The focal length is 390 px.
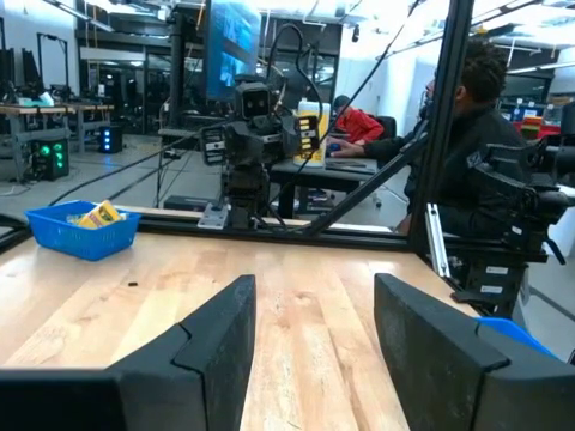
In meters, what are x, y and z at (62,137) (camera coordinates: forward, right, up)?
(4.246, -2.509, 0.876)

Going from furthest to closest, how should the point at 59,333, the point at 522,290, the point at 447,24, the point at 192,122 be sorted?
the point at 192,122, the point at 522,290, the point at 447,24, the point at 59,333

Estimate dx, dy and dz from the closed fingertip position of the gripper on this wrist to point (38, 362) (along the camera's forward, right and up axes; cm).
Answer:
(24.6, -24.2, -11.9)

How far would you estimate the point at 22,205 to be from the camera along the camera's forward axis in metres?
3.334

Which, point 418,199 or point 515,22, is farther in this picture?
point 515,22

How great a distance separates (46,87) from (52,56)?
37.6 cm

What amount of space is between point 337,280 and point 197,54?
105.3 centimetres

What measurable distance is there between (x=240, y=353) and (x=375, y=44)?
4856 mm

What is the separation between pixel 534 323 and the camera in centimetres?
218.3

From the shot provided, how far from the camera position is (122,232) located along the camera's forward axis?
0.623 metres

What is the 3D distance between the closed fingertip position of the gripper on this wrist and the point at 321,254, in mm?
609

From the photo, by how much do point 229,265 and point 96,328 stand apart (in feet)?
0.796

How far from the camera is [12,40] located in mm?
4182

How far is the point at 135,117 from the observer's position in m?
4.695

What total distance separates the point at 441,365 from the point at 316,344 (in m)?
0.388

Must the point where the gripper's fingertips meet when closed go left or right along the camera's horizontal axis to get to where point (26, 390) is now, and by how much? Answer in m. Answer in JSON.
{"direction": "left", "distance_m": 0.031}

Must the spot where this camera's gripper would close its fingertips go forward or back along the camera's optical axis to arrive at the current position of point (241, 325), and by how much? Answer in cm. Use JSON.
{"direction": "back", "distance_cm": 2.8}

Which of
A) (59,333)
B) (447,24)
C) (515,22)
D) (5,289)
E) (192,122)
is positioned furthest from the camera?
(515,22)

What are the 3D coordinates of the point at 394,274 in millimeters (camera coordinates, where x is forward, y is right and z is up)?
(661, 181, -101)

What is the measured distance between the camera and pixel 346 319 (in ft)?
1.642

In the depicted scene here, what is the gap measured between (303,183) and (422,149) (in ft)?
2.036

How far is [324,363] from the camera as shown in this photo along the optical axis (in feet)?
1.332

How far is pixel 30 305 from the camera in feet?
1.466

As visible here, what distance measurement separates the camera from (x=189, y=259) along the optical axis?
0.632 metres

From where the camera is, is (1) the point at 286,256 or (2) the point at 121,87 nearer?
(1) the point at 286,256

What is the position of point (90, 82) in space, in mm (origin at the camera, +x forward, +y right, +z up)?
(4594, -2373, 1608)

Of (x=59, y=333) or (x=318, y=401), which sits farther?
(x=59, y=333)
